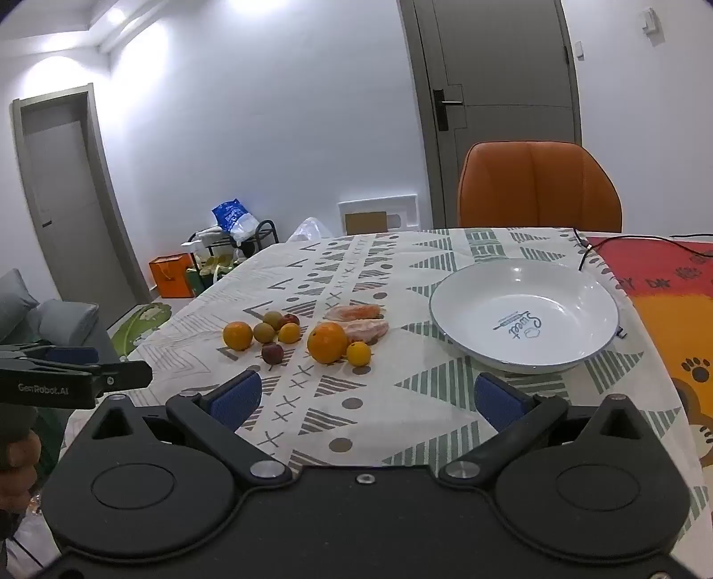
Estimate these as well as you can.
- Would the white bowl at (523,316) get closer to the centre if the camera's view shifted left?
A) yes B) no
- B
- In a left-to-right mirrored copy of this picture, which half holds the white bowl at (523,316): left or right?
A) right B) left
- B
